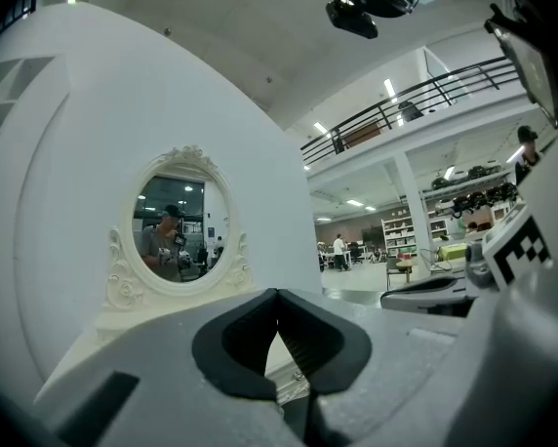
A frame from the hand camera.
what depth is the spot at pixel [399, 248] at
5.14 metres

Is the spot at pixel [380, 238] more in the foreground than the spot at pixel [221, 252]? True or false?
False

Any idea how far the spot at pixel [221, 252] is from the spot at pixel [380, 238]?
6.36 metres

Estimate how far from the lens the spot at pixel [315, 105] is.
3.69 metres

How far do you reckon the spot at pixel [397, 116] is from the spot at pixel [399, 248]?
5.03 metres

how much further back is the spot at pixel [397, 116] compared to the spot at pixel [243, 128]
1.39 metres

